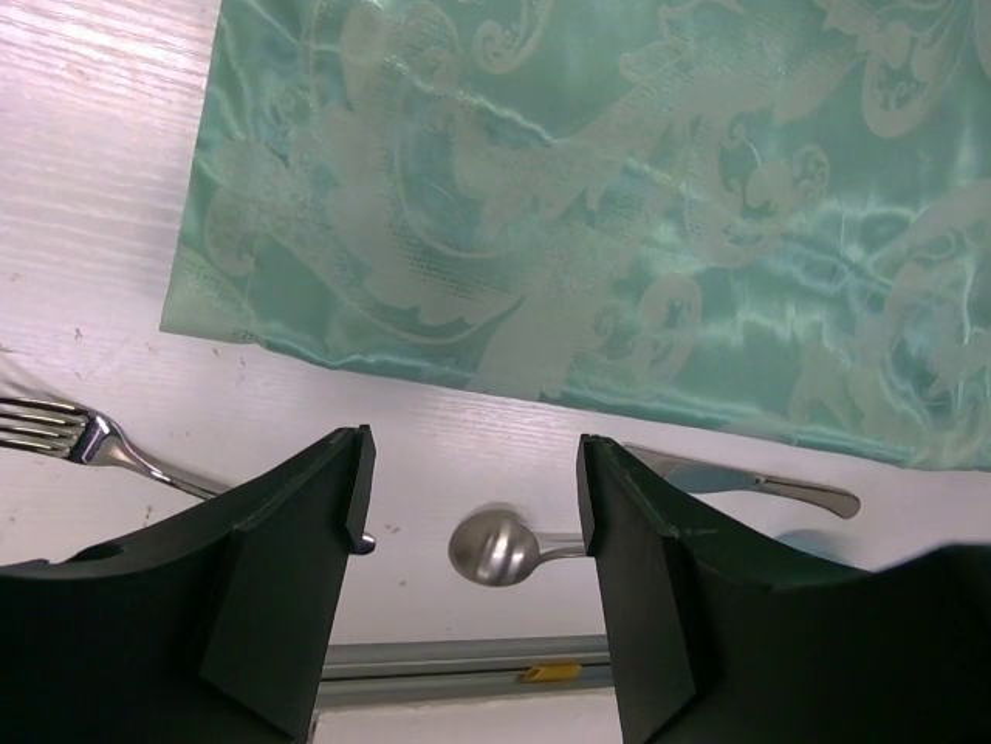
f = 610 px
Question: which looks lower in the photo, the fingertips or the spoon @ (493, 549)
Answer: The spoon @ (493, 549) is lower in the photo.

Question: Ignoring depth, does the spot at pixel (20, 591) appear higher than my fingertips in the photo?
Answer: No.

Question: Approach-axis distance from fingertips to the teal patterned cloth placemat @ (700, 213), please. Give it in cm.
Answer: About 17.0 centimetres along the axis.

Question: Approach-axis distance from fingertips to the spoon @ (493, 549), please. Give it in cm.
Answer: About 6.3 centimetres along the axis.

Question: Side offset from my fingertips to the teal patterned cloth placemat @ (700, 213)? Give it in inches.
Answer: 4.1 inches to the right, approximately.

